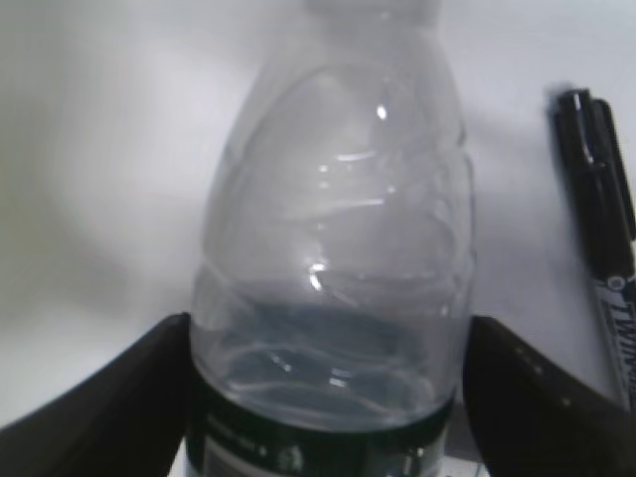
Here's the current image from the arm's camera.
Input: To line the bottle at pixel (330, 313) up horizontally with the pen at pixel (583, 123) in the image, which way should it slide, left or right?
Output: Right.
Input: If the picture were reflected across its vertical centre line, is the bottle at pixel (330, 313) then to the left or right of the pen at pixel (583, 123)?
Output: Right.
